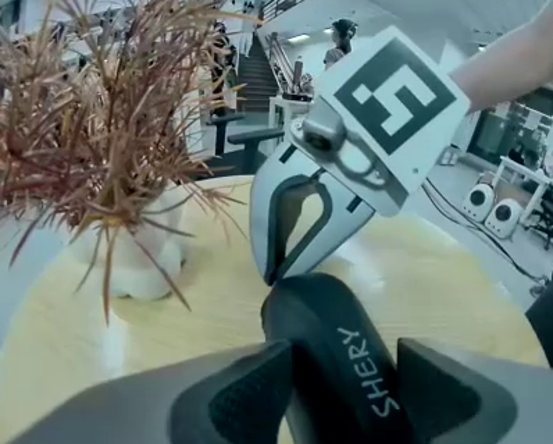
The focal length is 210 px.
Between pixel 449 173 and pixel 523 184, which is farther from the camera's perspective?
pixel 449 173

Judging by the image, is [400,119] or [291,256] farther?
[291,256]

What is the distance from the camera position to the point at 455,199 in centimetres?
197.5

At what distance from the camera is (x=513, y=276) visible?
0.958 metres

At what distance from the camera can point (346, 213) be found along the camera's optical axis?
0.149 metres

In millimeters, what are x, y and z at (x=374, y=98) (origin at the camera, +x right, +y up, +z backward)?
(51, 73, -102)

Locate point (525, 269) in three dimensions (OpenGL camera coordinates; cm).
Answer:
(218.0, -40.0, -97.8)

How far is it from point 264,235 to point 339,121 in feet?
0.327

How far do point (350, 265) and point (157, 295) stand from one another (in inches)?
7.66

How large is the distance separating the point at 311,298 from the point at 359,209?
2.88 inches

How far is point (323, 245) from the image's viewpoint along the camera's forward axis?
0.156m

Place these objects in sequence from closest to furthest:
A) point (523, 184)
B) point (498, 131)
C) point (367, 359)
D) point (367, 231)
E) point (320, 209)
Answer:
point (367, 359) < point (367, 231) < point (320, 209) < point (523, 184) < point (498, 131)

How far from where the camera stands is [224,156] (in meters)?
1.211

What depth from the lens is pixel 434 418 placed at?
50 millimetres

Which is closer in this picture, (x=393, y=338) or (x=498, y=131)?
(x=393, y=338)

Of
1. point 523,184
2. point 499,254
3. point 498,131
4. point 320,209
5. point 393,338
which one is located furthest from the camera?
point 498,131

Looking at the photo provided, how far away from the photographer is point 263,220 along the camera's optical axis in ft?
0.554

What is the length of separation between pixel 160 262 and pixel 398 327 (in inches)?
8.46

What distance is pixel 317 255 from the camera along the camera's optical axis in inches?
6.23

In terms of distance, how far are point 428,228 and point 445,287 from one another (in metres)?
0.126

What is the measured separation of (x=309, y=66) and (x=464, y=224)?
180.00 inches

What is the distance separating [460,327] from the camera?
13.5 centimetres

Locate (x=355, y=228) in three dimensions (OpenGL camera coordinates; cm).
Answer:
(5.8, -0.5, -14.8)
